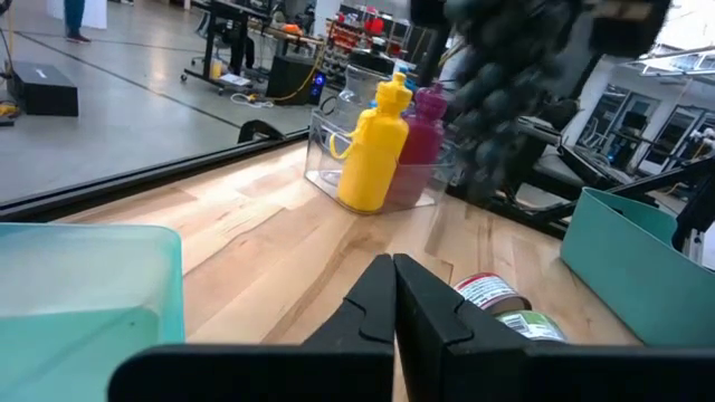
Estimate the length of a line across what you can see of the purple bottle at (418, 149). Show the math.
Actual size ≈ 19.0 cm
Edge pixels: (406, 206), (433, 86)
Apparent size = √((433 - 406)² + (206 - 86)²) = 123 px
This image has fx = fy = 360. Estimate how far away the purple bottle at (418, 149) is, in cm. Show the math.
Distance from the camera = focal length · actual size / apparent size = 360 · 19.0 / 123 = 55.6 cm
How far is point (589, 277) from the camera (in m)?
0.525
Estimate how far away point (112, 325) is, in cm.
24.8
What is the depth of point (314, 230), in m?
0.439
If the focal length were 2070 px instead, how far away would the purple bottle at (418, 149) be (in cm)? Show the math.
Distance from the camera = focal length · actual size / apparent size = 2070 · 19.0 / 123 = 319.8 cm
